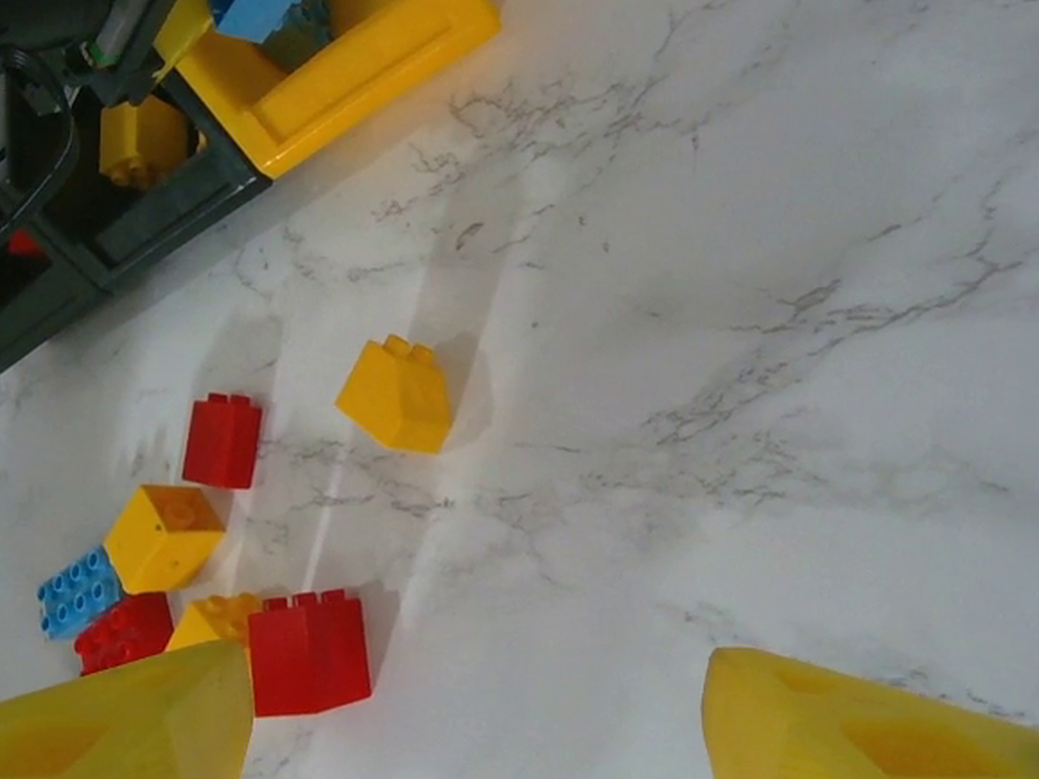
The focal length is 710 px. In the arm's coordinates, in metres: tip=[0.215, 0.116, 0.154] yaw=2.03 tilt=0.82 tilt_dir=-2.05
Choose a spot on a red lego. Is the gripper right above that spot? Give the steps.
Red lego: pixel (307, 638)
Spot straight below the gripper: (733, 610)
Gap right in the image ≈ -0.143 m
Gap up in the image ≈ -0.013 m
Image right, in the arm's axes = (cos(yaw), sin(yaw)) = (cos(2.03), sin(2.03)) = (-0.443, 0.896)
Image up, in the arm's axes = (-sin(yaw), cos(yaw)) = (-0.896, -0.443)
Move = gap right × image right + gap up × image up = -0.143 × (-0.443, 0.896) + (-0.013) × (-0.896, -0.443) = (0.075, -0.122) m
New position = tip + move = (0.215, 0.116) + (0.075, -0.122) = (0.290, -0.006) m
Length of the move = √(0.075² + (-0.122)²) = 0.143 m
Lined up (within 0.02 m)? 0.143 ≥ 0.02, so no
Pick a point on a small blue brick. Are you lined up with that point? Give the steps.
Small blue brick: pixel (85, 591)
Spot straight below the gripper: (733, 610)
Gap right in the image ≈ -0.308 m
Gap up in the image ≈ -0.003 m
Image right, in the arm's axes = (cos(yaw), sin(yaw)) = (cos(2.03), sin(2.03)) = (-0.443, 0.896)
Image up, in the arm's axes = (-sin(yaw), cos(yaw)) = (-0.896, -0.443)
Move = gap right × image right + gap up × image up = -0.308 × (-0.443, 0.896) + (-0.003) × (-0.896, -0.443) = (0.139, -0.275) m
New position = tip + move = (0.215, 0.116) + (0.139, -0.275) = (0.354, -0.159) m
Length of the move = √(0.139² + (-0.275)²) = 0.308 m
Lined up (within 0.02 m)? 0.308 ≥ 0.02, so no
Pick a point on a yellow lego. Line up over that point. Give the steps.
Yellow lego: pixel (395, 399)
Spot straight below the gripper: (733, 610)
Gap right in the image ≈ -0.102 m
Gap up in the image ≈ 0.071 m
Image right, in the arm's axes = (cos(yaw), sin(yaw)) = (cos(2.03), sin(2.03)) = (-0.443, 0.896)
Image up, in the arm's axes = (-sin(yaw), cos(yaw)) = (-0.896, -0.443)
Move = gap right × image right + gap up × image up = -0.102 × (-0.443, 0.896) + 0.071 × (-0.896, -0.443) = (-0.018, -0.123) m
New position = tip + move = (0.215, 0.116) + (-0.018, -0.123) = (0.197, -0.007) m
Length of the move = √((-0.018)² + (-0.123)²) = 0.124 m
Lined up to begin with (within 0.02 m)? 0.124 ≥ 0.02, so no
